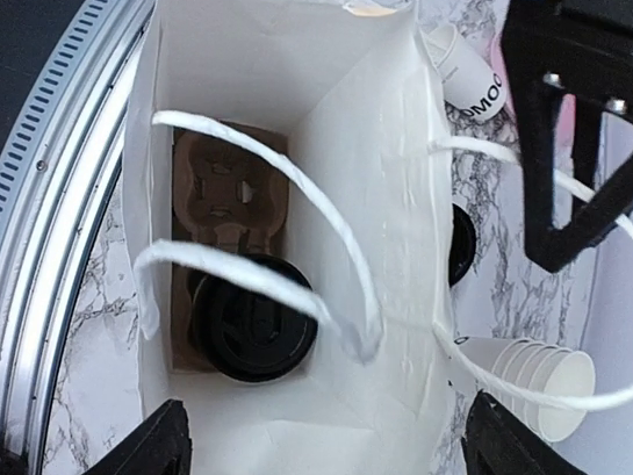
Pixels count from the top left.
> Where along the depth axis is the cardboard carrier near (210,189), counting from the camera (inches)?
14.4in
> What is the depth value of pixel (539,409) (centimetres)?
28.4cm
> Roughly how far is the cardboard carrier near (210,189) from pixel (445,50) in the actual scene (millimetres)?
292mm
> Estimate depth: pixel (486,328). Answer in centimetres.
48.2cm
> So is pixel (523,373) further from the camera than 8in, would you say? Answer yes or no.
yes
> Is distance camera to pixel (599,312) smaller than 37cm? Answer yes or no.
no
